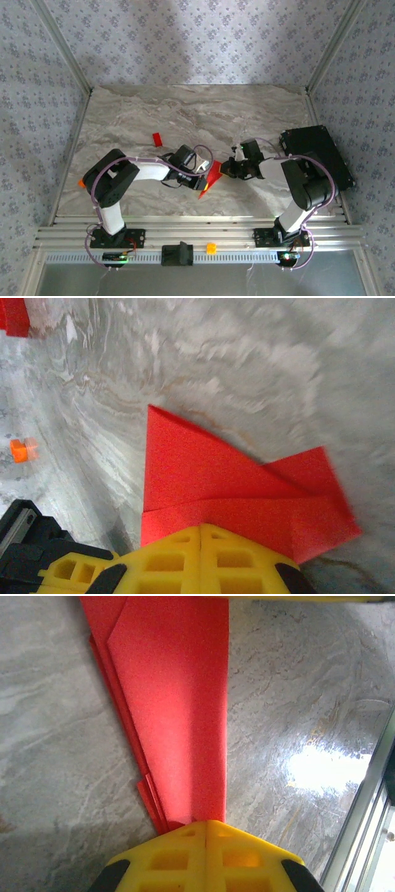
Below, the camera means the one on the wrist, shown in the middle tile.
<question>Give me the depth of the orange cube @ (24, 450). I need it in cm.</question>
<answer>47.4cm</answer>
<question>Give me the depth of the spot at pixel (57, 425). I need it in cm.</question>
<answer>24.6cm</answer>
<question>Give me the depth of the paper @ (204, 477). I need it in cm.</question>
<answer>8.5cm</answer>
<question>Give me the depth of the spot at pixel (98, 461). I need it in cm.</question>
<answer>17.5cm</answer>
